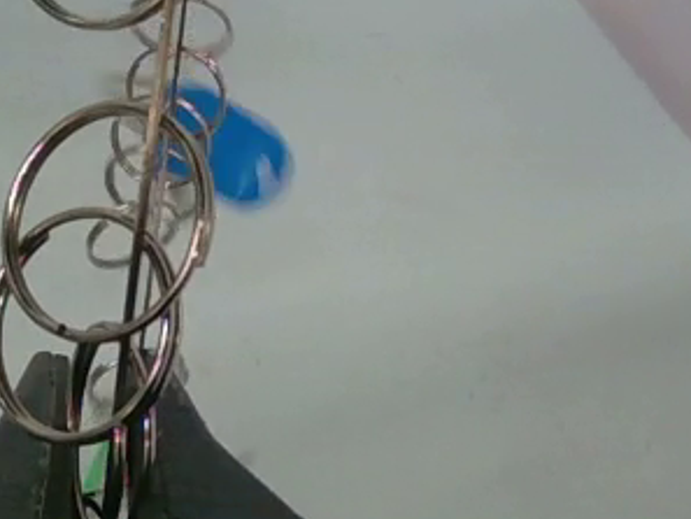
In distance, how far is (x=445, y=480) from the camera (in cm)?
48.0

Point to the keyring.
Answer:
(150,196)

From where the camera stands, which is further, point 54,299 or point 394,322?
point 394,322

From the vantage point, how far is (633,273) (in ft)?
1.980

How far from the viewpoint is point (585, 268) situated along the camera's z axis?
59.3 cm

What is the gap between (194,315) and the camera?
1.579 ft

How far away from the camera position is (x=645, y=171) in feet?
2.159

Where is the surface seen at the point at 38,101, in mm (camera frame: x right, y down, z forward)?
(-166, -86, 522)

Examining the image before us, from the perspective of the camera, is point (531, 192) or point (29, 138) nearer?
point (29, 138)

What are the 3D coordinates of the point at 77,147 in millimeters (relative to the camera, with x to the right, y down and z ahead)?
(-141, -59, 514)

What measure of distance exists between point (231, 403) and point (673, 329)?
0.259m

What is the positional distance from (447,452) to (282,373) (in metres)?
0.084

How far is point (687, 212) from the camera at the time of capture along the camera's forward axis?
64.9 cm

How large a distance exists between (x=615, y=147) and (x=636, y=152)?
0.014 metres

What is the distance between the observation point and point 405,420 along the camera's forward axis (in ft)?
1.613

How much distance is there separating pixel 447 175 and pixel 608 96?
15.0 centimetres

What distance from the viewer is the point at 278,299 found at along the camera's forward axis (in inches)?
19.89

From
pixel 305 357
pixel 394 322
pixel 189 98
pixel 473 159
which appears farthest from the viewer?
pixel 473 159
